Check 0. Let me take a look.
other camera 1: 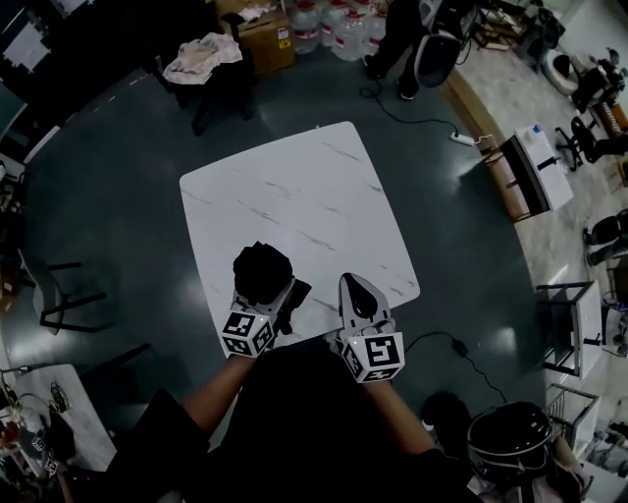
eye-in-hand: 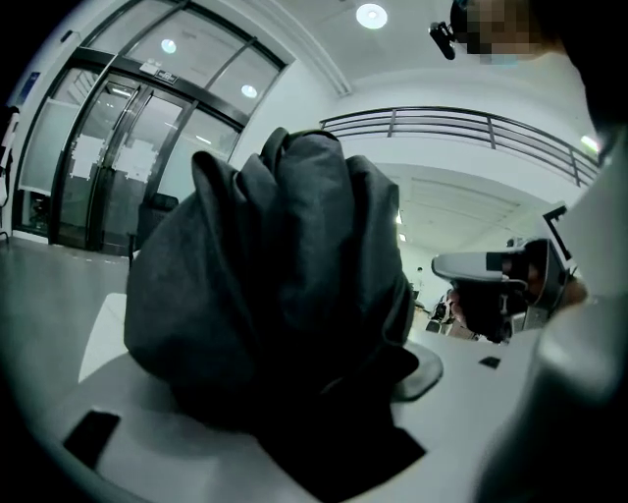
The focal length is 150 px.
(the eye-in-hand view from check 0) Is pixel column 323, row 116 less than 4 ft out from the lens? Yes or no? no
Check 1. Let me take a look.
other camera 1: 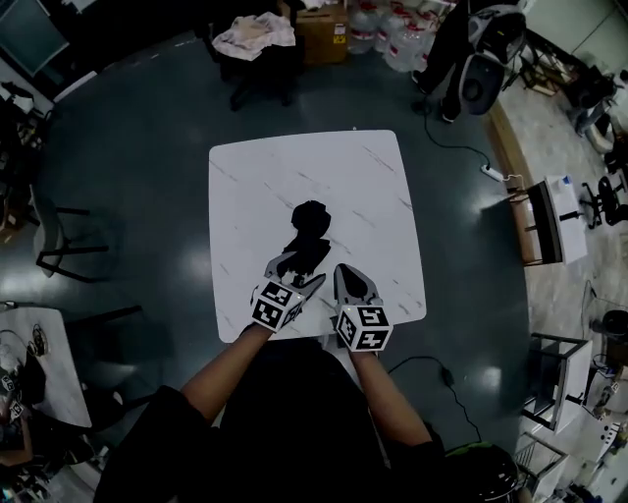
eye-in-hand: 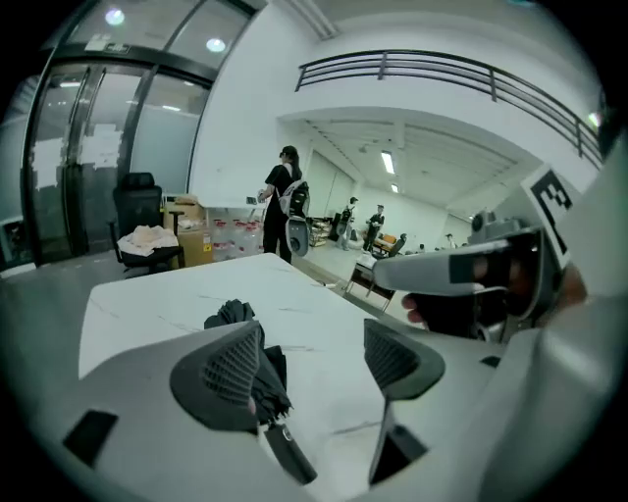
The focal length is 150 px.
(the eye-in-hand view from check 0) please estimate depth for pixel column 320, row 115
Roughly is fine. 9 ft
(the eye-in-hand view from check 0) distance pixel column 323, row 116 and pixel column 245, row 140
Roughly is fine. 7 ft
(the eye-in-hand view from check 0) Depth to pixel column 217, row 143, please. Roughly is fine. 6 ft
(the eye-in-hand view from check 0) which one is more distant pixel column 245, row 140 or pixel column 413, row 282 pixel column 413, row 282
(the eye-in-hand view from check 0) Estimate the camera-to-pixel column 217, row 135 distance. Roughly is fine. 6 ft
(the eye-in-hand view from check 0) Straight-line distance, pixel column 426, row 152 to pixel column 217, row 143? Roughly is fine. 10 ft
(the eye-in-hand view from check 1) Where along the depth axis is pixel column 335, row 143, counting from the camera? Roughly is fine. 11 ft
